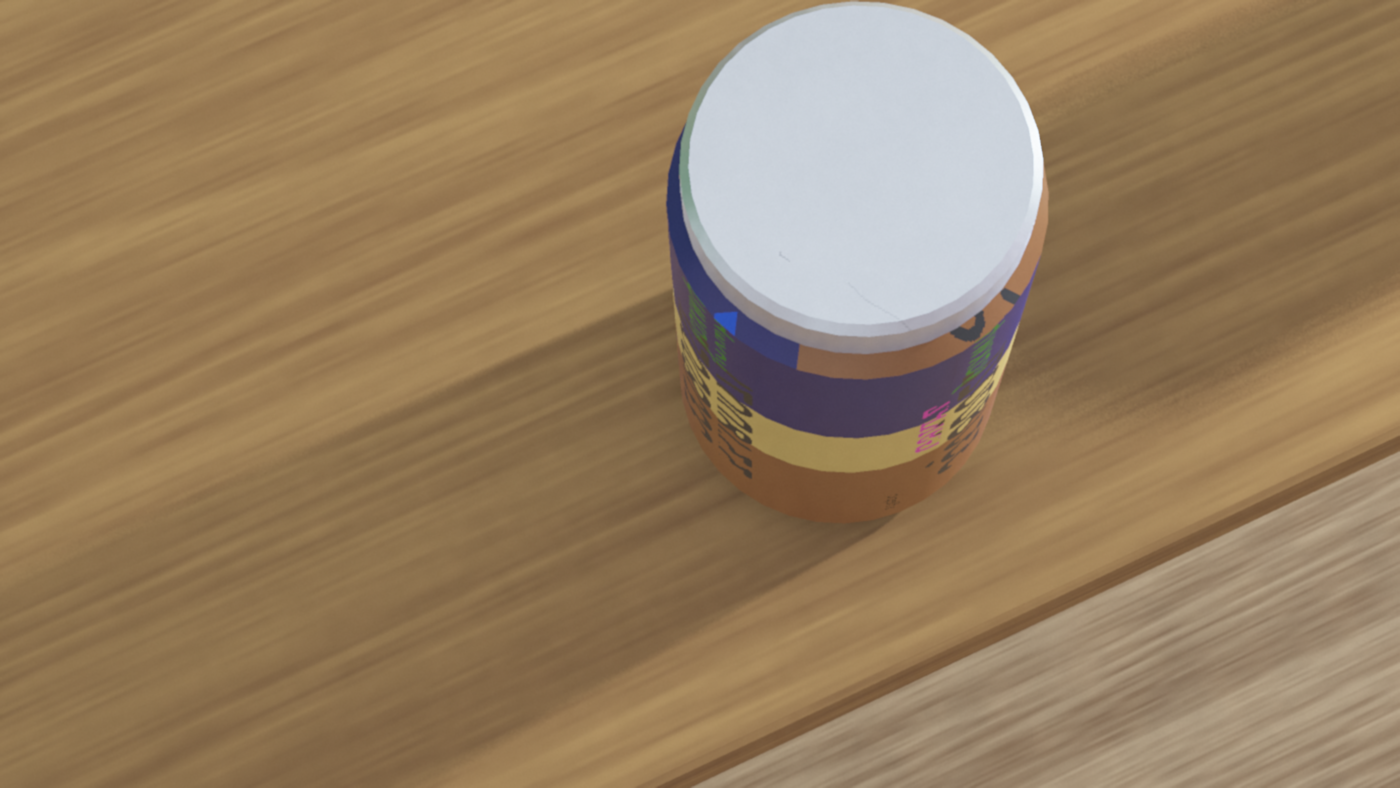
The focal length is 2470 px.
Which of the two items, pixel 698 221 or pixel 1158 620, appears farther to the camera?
pixel 1158 620

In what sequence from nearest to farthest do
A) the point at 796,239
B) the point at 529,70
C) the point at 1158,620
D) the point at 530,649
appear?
the point at 796,239 → the point at 530,649 → the point at 529,70 → the point at 1158,620

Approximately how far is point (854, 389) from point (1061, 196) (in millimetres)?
163

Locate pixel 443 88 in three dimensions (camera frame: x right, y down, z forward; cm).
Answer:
(-7.1, -8.5, 68.6)

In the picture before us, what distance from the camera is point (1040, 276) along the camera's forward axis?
0.666 meters

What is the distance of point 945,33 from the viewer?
52.8 centimetres

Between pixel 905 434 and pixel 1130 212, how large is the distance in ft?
0.444

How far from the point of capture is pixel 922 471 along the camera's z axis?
61.1cm

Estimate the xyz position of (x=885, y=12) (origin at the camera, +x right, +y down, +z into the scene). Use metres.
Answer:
(0.040, -0.082, 0.530)

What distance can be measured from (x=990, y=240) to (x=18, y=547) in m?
0.284

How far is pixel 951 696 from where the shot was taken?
1.528m

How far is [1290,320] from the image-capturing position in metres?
0.661

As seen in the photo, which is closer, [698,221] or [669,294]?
[698,221]

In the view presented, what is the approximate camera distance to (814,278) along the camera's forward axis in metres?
0.511

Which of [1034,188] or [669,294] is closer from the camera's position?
[1034,188]

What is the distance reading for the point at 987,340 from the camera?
21.02 inches

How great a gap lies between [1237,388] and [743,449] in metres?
0.142

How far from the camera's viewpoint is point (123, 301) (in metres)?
0.668

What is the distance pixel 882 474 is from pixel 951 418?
0.096 feet

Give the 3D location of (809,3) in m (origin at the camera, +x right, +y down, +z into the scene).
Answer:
(0.031, -0.110, 0.692)

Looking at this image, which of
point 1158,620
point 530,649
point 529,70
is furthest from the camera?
point 1158,620

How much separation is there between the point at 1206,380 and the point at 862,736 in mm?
892

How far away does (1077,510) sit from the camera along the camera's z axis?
0.645 m
